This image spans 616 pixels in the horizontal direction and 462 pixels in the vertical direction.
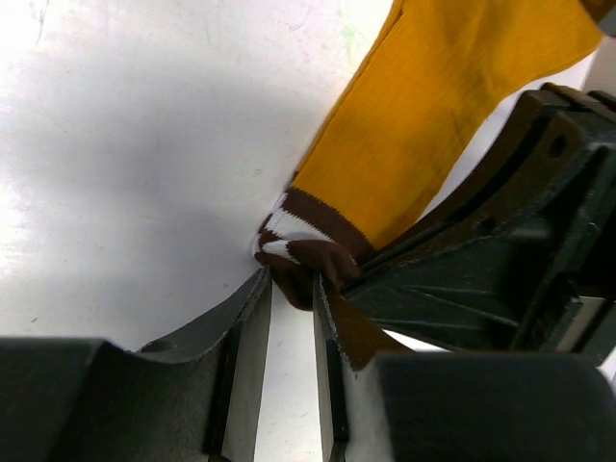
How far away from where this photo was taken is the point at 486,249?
0.450 feet

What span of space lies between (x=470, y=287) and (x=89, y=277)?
14.2 centimetres

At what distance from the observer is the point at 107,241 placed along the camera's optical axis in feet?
0.41

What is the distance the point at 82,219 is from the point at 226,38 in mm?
77

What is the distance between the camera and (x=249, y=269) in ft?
0.53

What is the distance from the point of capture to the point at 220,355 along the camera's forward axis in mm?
75

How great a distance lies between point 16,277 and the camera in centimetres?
11.5

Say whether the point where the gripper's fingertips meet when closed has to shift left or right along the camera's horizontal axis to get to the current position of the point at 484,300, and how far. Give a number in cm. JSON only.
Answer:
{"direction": "right", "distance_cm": 7.8}

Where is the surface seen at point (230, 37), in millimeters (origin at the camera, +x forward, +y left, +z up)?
(128, 26, 67)

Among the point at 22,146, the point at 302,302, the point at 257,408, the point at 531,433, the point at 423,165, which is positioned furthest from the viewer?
the point at 423,165

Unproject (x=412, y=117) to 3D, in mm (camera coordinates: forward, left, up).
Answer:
(183, -52, 56)

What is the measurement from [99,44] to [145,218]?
55 mm

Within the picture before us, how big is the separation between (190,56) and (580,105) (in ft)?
0.43

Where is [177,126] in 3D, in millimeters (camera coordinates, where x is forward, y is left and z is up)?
(127, 44, 36)

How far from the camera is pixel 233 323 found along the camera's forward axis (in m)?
0.09

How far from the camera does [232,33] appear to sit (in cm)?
12.8

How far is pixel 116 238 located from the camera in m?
0.13

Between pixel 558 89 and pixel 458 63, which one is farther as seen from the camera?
pixel 458 63

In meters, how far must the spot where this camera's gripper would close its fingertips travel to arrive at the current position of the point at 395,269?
0.04

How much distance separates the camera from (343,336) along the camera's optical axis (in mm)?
82

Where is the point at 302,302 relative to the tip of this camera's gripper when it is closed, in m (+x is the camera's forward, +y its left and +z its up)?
(0.018, -0.004, -0.013)

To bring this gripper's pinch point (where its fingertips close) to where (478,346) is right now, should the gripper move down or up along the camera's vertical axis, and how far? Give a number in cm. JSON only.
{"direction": "down", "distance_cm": 3.1}

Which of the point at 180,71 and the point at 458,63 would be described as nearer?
the point at 180,71

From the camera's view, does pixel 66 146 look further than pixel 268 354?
No

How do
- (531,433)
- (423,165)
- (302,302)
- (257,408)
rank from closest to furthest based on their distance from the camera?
(531,433) < (257,408) < (302,302) < (423,165)

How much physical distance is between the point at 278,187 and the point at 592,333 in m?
0.13
